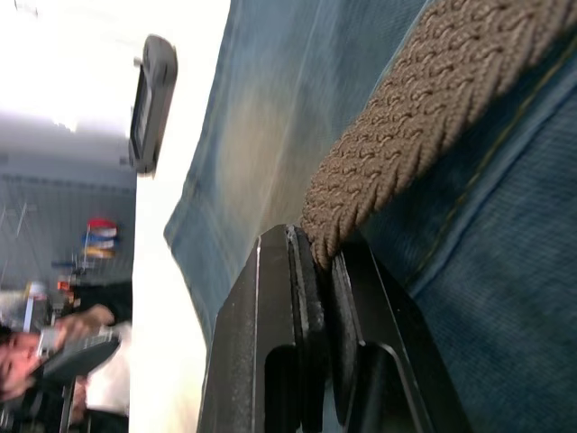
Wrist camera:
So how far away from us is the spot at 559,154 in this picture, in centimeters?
Roughly 6.3 cm
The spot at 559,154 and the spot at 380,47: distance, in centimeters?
Roughly 7.2 cm
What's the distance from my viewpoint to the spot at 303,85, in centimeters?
Roughly 16.3 cm
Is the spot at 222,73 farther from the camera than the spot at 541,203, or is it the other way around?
The spot at 222,73
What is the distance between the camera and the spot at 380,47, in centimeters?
Roughly 11.6 cm
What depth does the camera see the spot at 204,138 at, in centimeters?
Roughly 31.3 cm
